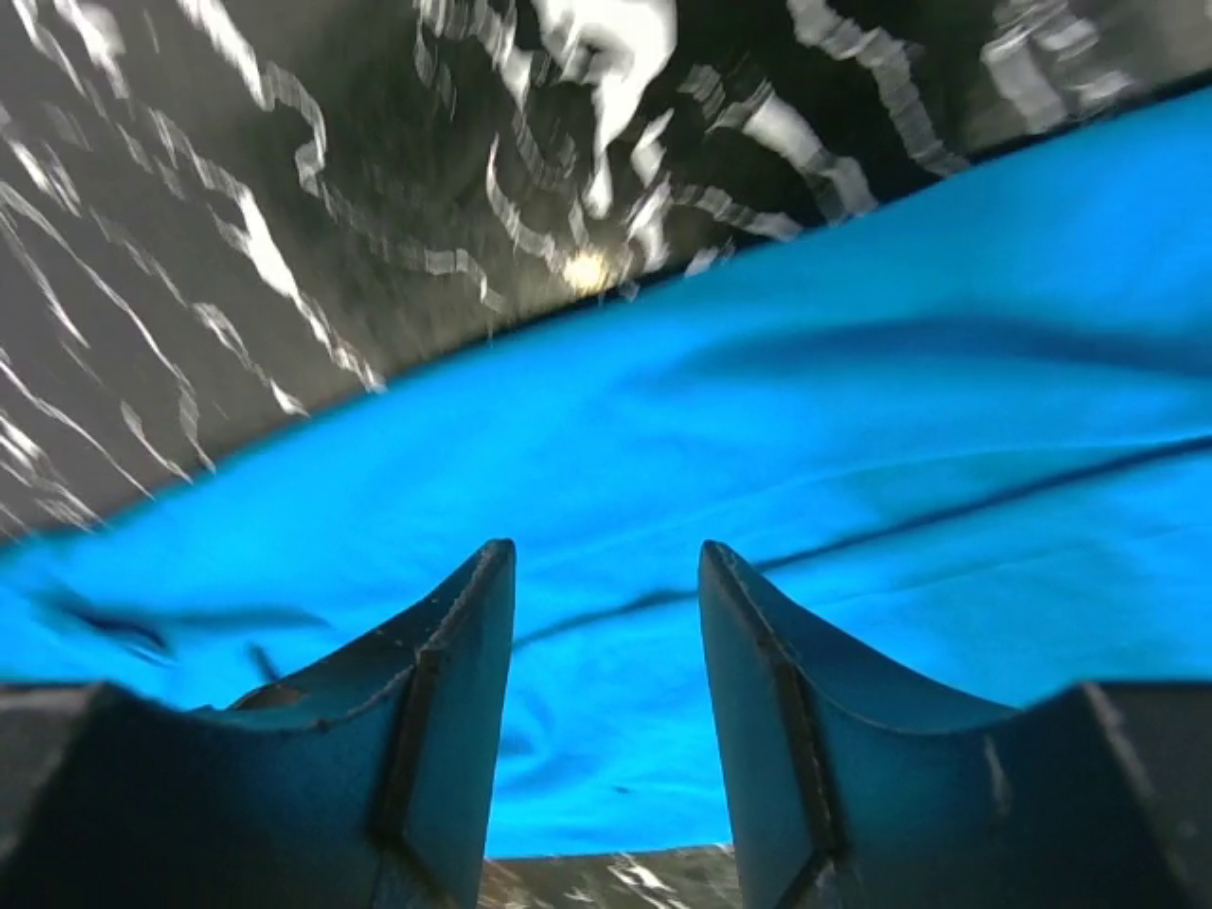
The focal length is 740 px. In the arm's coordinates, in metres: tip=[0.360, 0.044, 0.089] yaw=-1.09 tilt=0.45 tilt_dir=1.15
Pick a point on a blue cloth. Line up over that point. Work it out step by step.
Blue cloth: pixel (936, 406)
Spot straight below the gripper: (683, 403)
Error right in the image ≈ 0.067 m
Error up in the image ≈ 0.007 m
Image right, in the arm's axes = (cos(yaw), sin(yaw)) = (cos(-1.09), sin(-1.09)) = (0.462, -0.887)
Image up, in the arm's axes = (-sin(yaw), cos(yaw)) = (0.887, 0.462)
Move = error right × image right + error up × image up = 0.067 × (0.462, -0.887) + 0.007 × (0.887, 0.462) = (0.037, -0.056) m
Goal = tip + move = (0.360, 0.044) + (0.037, -0.056) = (0.397, -0.012) m
Length of the move = √(0.037² + (-0.056)²) = 0.067 m
Lined up to begin with (within 0.02 m)? 0.067 ≥ 0.02, so no
